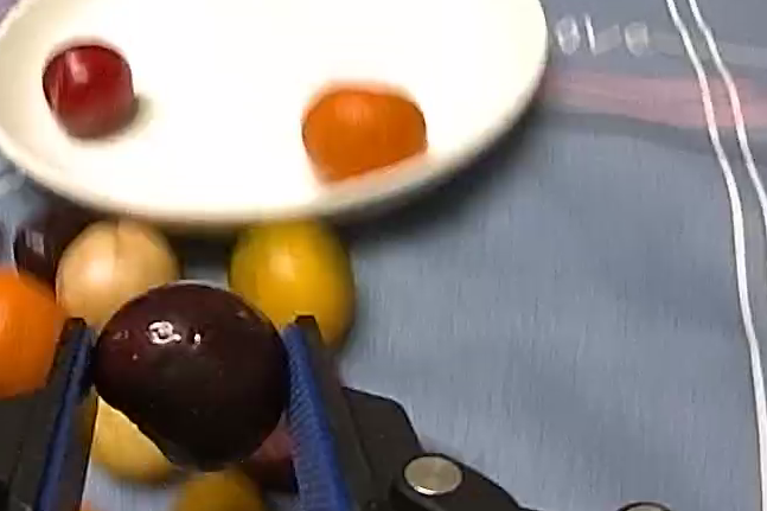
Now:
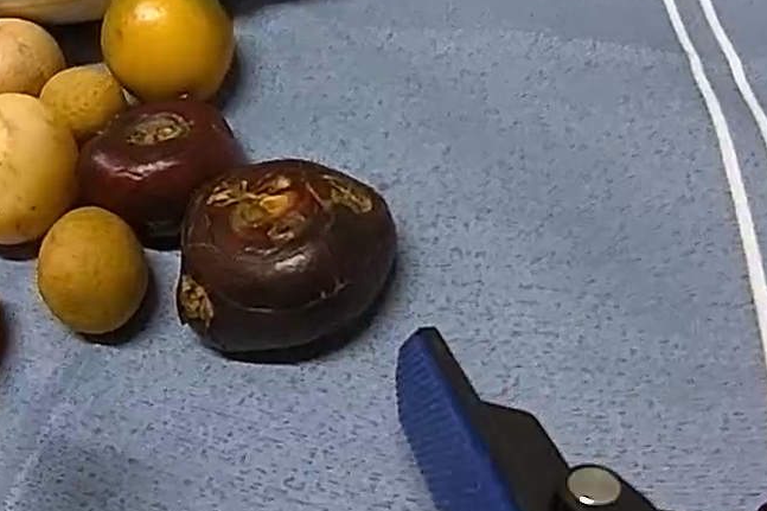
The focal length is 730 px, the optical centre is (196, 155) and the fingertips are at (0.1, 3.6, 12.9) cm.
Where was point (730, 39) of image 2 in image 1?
out of view
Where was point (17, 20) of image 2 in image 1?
[139, 229]
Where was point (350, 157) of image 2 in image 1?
[455, 432]
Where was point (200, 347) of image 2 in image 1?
out of view
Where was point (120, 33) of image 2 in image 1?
[253, 280]
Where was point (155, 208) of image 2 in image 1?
[279, 466]
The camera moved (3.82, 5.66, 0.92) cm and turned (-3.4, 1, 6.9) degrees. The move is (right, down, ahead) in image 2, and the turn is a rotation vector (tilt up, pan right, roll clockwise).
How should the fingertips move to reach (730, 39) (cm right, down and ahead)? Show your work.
In image 1: out of view, so can't triangulate
Estimated depth ≈ 17.2 cm
Right of the camera ≈ 15.9 cm
Down from the camera ≈ -3.4 cm
From the fingertips = (right, down, depth) − fingertips = (15.9, -3.4, 17.2) − (0.1, 3.6, 12.9) = (15.8, -7.0, 4.3) cm
If I closed now, would that point be between the fingertips? no
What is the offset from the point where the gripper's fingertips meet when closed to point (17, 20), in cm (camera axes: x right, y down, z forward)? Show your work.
In image 1: (139, 229)
Lens distortion: small
With the camera's turn undone = (139, 229) rotated by (3.4, -1, -6.9) degrees = (133, 193)
Disparity in y = 193 − 20 = 173 px
Pixels from centre = 193 − 155 = 38 px
Depth = (focal length × move down − pixels from centre × move ahead) / disparity = (730 × 5.66 − 38 × 0.92) / 173 = (4131.8 − 34.96) / 173 = 4096.84 / 173 = 23.7 cm
Right of the camera ≈ -6.0 cm
Down from the camera ≈ -4.5 cm
From the fingertips = (right, down, depth) − fingertips = (-6.0, -4.5, 23.7) − (0.1, 3.6, 12.9) = (-6.1, -8.1, 10.8) cm
If I closed now, would that point be between the fingertips? no
